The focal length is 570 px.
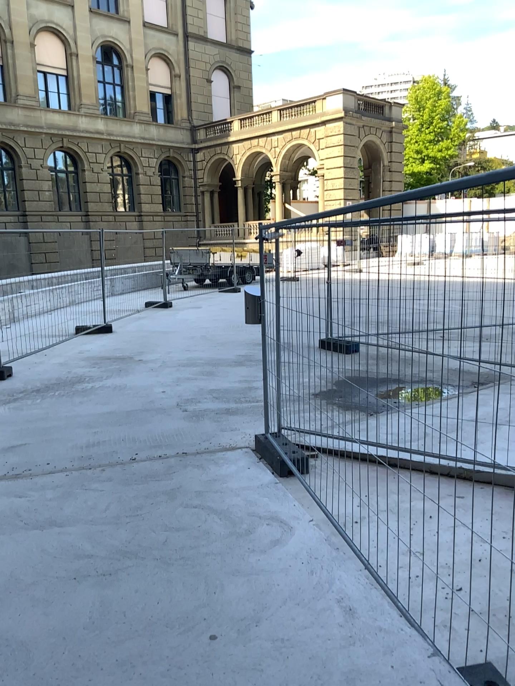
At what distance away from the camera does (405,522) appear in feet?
11.7

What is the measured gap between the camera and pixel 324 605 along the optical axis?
94.3 inches

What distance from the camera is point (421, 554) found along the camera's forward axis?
321 centimetres

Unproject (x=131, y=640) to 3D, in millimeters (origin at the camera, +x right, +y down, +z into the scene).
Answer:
(-483, 1179, 2205)

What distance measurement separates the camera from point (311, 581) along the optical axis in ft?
8.54

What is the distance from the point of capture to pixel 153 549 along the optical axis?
3021mm

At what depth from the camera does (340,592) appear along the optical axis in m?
2.50

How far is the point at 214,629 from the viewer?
2248mm

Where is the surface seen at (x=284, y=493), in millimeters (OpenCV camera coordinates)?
(190, 1074, 3885)

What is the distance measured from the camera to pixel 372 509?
378 centimetres

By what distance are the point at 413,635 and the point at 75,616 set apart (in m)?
1.38

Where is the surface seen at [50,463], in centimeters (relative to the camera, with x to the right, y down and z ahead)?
(-167, 105, 465)

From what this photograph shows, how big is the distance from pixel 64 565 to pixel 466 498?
251cm

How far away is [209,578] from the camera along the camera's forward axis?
266cm

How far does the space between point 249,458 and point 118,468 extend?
1057 millimetres
